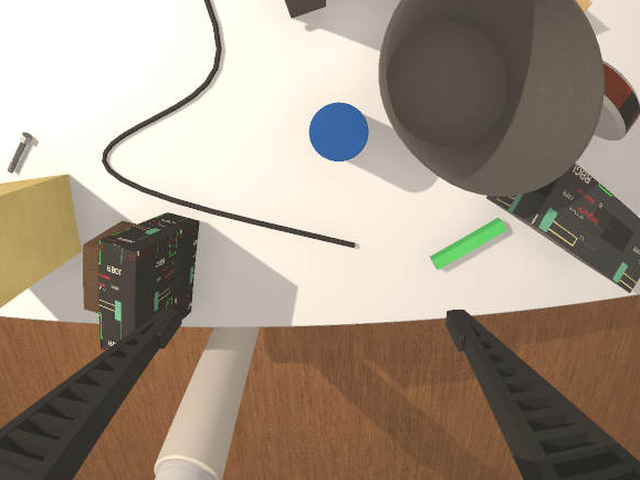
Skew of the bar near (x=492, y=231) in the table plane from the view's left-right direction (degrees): 30
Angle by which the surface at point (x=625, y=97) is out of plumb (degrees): 89
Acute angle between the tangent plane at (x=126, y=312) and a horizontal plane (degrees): 11
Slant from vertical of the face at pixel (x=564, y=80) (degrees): 8
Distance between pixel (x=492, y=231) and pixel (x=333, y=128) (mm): 192
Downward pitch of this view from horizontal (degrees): 73
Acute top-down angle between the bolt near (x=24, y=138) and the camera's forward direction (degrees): 39
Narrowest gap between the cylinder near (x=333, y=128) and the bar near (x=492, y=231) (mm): 131
